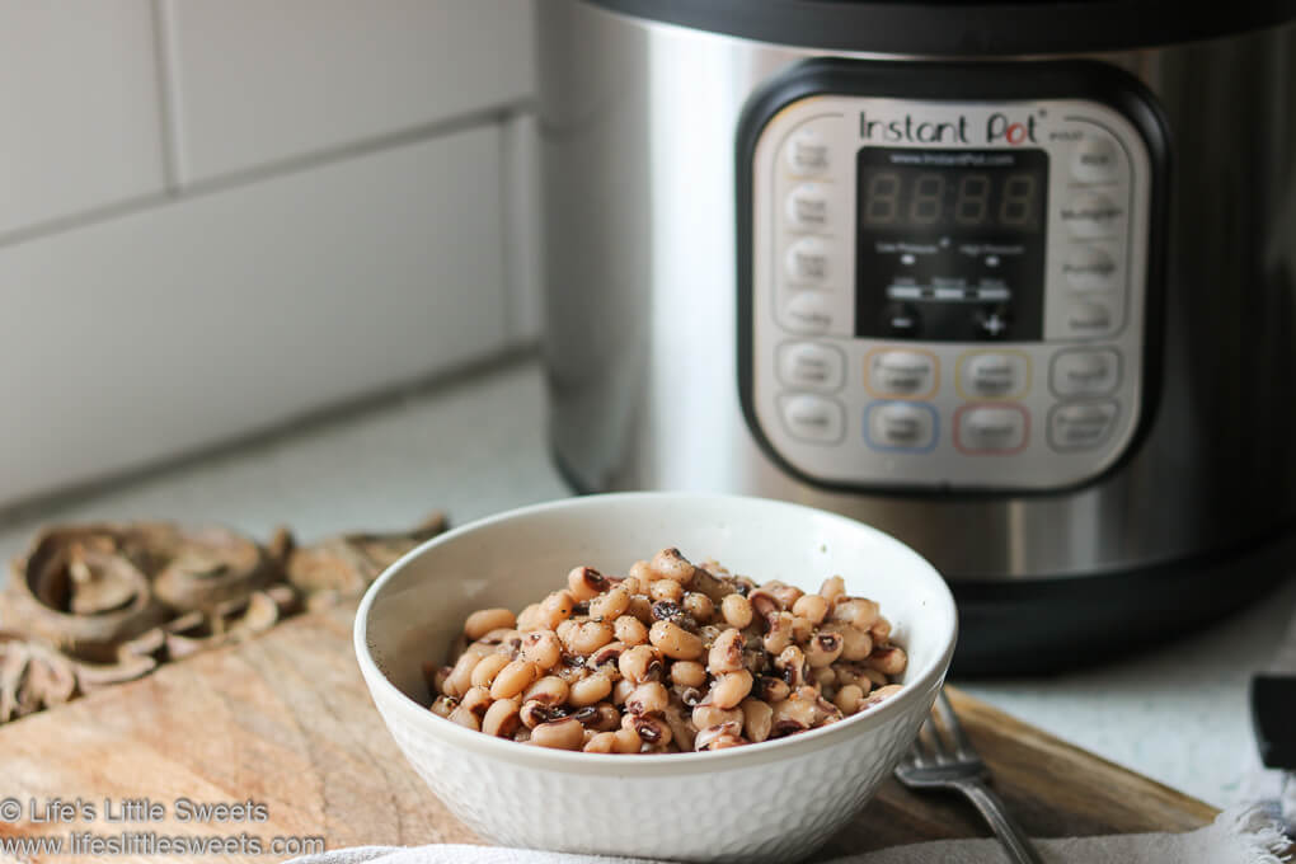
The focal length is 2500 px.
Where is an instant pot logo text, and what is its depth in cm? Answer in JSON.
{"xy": [947, 130], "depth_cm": 77.9}
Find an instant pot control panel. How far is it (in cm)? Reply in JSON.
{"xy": [949, 275], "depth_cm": 79.8}
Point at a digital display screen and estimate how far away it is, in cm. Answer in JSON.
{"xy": [952, 243], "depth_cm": 79.5}
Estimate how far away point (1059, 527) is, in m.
0.82
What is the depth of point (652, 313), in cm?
85.8
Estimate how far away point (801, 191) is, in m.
0.80
